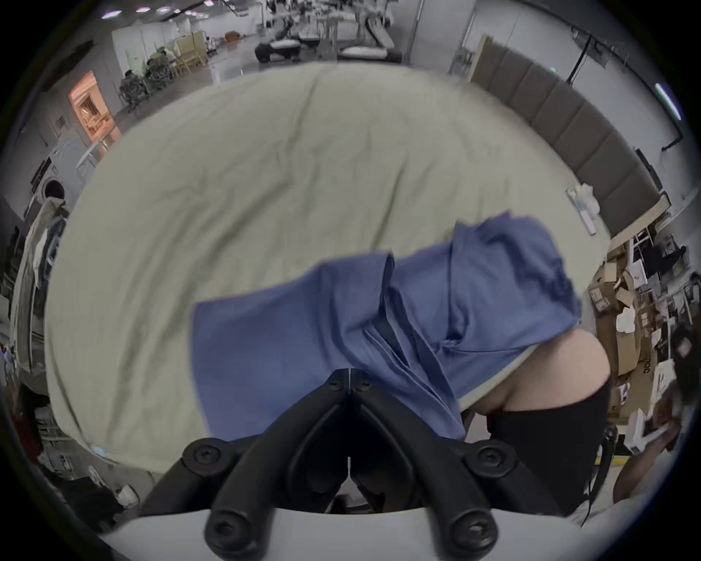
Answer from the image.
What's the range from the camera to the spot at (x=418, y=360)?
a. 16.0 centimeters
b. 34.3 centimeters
a

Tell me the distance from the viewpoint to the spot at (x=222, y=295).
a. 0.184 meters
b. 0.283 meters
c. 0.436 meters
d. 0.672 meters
a

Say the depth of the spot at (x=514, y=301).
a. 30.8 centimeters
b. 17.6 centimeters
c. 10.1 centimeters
b

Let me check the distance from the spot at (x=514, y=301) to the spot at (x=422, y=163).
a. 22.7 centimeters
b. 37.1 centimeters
a

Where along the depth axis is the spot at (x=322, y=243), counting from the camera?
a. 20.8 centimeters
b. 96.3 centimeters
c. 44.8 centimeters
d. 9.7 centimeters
a

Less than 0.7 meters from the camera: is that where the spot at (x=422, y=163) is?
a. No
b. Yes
b

